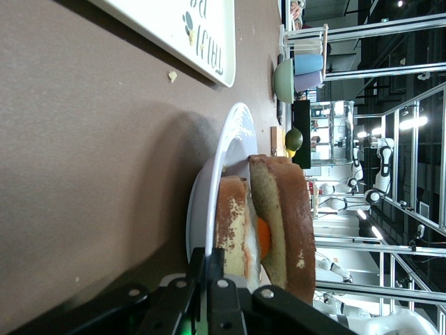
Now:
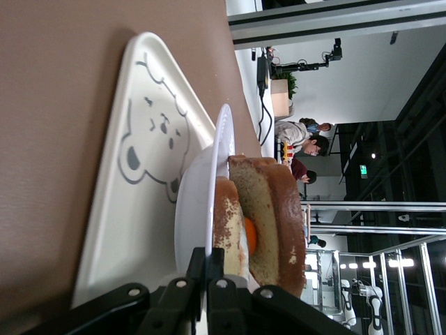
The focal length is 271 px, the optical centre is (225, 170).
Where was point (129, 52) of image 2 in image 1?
out of view
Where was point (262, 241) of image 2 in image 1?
moved
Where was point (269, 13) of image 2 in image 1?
out of view
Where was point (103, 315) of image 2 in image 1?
on the gripper
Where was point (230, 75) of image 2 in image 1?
out of view
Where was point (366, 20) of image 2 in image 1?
out of view
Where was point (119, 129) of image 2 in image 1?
out of view
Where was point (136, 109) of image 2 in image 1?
out of view
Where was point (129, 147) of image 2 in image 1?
out of view
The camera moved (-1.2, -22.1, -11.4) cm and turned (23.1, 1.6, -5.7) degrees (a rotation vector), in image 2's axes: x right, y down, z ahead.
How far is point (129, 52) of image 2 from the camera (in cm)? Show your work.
In image 1: out of view, so can't triangulate
Depth by eye ≈ 18.2 cm
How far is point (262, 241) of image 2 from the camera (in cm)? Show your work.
In image 1: it moved, so can't triangulate
Depth by eye ≈ 18.6 cm
